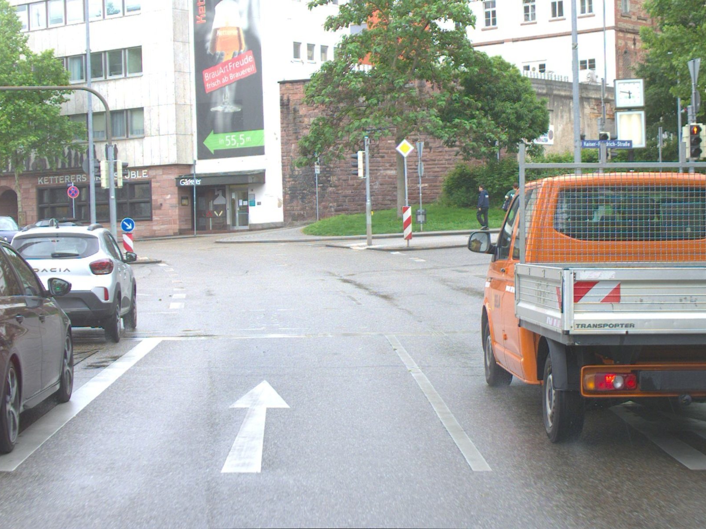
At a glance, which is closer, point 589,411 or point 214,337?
point 589,411

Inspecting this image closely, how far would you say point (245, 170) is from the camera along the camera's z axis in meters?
79.4

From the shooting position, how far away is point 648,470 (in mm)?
9521

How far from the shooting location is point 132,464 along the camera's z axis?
32.5ft

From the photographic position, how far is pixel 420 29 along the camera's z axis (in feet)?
198

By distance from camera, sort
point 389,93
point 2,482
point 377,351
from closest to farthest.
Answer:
point 2,482, point 377,351, point 389,93

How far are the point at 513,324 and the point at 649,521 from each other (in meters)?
4.66

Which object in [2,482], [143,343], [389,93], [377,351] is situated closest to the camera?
[2,482]

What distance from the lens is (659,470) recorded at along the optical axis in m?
9.57

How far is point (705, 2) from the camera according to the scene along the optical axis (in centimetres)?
4672

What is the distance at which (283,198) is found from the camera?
78099mm

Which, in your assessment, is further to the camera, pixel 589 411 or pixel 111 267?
pixel 111 267

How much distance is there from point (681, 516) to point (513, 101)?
56767mm

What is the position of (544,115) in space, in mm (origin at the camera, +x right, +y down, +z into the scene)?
(8097, -6274, 64044)

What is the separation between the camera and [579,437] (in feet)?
31.3

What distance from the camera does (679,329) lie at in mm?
9052

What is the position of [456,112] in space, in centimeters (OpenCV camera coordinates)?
(453, -666, 6651)

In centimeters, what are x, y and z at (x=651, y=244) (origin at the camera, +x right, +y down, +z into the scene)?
(221, -15, 1119)

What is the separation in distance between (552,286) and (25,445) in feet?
12.9

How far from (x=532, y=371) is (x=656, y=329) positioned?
276cm

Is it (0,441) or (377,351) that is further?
(377,351)

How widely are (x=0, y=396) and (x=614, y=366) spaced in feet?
12.6

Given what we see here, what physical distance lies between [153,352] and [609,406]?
911 centimetres
